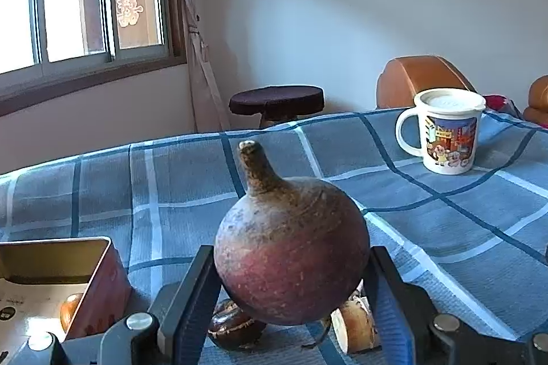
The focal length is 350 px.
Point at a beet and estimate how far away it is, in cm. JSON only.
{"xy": [291, 250], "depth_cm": 9.1}
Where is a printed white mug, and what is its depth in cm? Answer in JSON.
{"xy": [449, 116], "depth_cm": 39.7}
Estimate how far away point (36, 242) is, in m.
0.24
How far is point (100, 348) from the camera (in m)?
0.06
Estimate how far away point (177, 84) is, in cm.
227.2
